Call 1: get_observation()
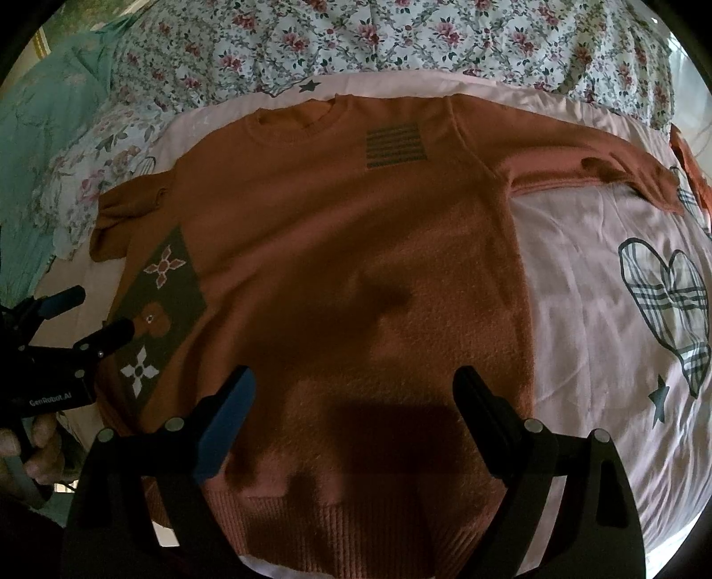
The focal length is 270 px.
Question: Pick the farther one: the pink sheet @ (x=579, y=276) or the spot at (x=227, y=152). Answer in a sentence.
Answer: Depth comparison of the pink sheet @ (x=579, y=276) and the spot at (x=227, y=152): the farther is the spot at (x=227, y=152).

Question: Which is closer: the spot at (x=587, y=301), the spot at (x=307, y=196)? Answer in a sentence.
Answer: Comparing the spot at (x=587, y=301) and the spot at (x=307, y=196), the smaller distance from the camera belongs to the spot at (x=587, y=301).

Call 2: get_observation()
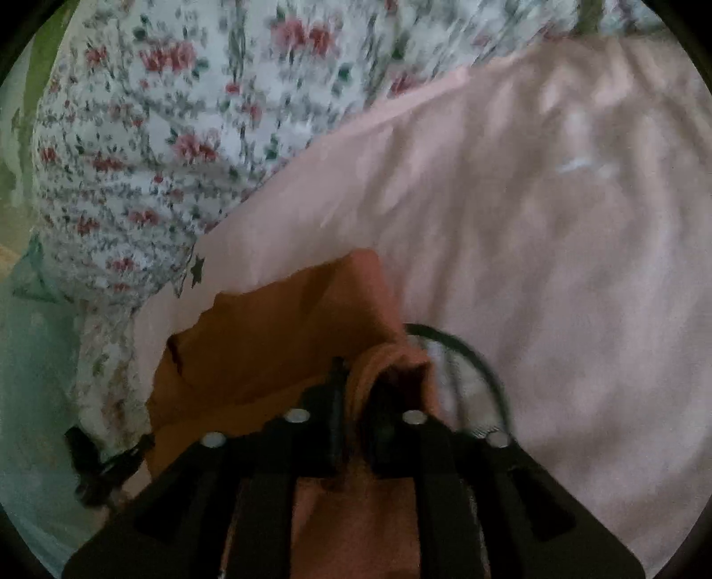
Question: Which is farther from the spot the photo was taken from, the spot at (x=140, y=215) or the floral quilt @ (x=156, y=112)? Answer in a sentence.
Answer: Ranking the spot at (x=140, y=215) and the floral quilt @ (x=156, y=112) by depth, the farther comes out as the spot at (x=140, y=215).

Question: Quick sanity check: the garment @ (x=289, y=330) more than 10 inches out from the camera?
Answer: no

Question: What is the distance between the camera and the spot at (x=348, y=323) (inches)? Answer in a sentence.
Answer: In this image, the depth of the spot at (x=348, y=323) is roughly 5.3 inches.

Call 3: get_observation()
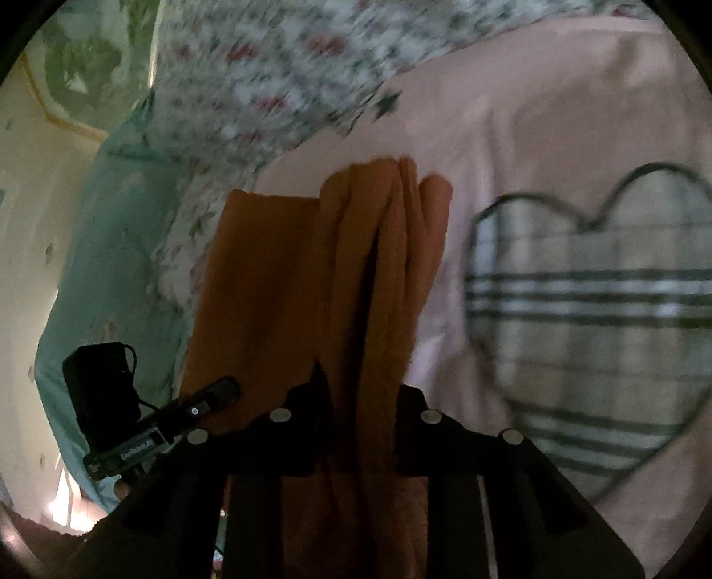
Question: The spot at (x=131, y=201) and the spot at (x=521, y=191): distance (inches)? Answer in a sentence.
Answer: Between the spot at (x=131, y=201) and the spot at (x=521, y=191), the distance is 30.3 inches.

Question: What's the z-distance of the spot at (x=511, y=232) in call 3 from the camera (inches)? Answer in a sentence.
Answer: Along the camera's viewing axis, the spot at (x=511, y=232) in call 3 is 6.2 inches out.

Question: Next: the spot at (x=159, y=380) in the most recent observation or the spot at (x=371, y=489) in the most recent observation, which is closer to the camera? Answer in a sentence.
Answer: Depth-wise, of the spot at (x=159, y=380) in the most recent observation and the spot at (x=371, y=489) in the most recent observation, the nearer is the spot at (x=371, y=489) in the most recent observation.

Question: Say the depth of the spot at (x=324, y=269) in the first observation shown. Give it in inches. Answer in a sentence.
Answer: The estimated depth of the spot at (x=324, y=269) in the first observation shown from the camera is 8.6 inches.

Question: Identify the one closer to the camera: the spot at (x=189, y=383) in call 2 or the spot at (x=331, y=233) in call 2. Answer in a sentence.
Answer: For the spot at (x=189, y=383) in call 2 versus the spot at (x=331, y=233) in call 2, closer to the camera is the spot at (x=331, y=233) in call 2.

